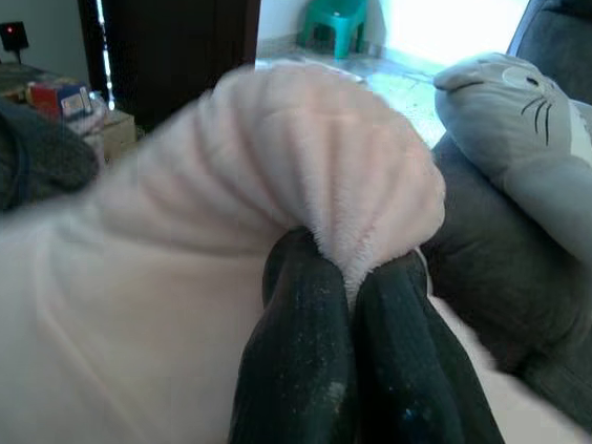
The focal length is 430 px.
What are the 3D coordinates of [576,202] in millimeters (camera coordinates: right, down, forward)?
(298, -21, 439)

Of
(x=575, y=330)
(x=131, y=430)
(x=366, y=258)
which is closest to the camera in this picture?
(x=366, y=258)

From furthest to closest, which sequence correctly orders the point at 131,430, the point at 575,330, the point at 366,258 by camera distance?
1. the point at 575,330
2. the point at 131,430
3. the point at 366,258

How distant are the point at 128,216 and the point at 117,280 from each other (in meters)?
0.018

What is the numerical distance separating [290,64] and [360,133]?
0.119 ft

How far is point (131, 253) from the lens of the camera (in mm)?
117

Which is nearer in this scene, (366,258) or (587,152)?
(366,258)

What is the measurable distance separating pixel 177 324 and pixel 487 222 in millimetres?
450

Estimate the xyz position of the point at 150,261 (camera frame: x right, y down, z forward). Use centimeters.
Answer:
(-3.9, 1.1, 11.7)

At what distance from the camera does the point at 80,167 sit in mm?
499

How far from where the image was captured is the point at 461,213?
49.3cm

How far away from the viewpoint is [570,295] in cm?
46.6

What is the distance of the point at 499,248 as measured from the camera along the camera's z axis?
47.3 centimetres

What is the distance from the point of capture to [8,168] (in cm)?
43.7

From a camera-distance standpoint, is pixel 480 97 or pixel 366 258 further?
pixel 480 97

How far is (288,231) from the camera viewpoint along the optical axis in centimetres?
9.4

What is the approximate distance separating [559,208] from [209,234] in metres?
0.454

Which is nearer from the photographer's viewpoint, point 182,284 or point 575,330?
point 182,284

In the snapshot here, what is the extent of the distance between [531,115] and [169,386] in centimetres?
54.4

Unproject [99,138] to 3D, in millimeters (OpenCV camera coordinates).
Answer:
(-379, -163, 828)

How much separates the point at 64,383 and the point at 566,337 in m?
0.531

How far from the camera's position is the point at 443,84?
58.5 cm

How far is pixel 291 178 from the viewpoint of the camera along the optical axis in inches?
3.45
